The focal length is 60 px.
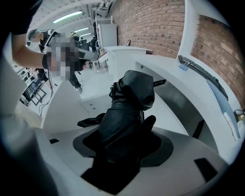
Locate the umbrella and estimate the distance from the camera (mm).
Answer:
(130, 99), 93 mm

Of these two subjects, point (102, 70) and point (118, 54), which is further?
point (102, 70)

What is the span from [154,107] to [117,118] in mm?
196

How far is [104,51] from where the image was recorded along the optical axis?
1.443 meters

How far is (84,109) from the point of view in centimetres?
20.0

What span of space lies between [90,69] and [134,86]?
268.7 cm

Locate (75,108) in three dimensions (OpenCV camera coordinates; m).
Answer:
(-0.149, 0.039, 0.152)

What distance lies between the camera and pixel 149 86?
0.091 meters

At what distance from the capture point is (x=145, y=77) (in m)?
0.095

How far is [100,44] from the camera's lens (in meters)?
1.547

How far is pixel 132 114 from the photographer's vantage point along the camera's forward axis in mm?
87

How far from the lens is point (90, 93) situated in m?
1.186

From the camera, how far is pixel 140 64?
0.204 metres

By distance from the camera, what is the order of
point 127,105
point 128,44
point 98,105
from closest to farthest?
point 127,105, point 98,105, point 128,44

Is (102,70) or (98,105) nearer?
(98,105)

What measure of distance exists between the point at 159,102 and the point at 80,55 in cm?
30.6

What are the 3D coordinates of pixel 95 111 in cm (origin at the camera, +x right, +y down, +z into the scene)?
(-11.7, 6.7, 23.7)
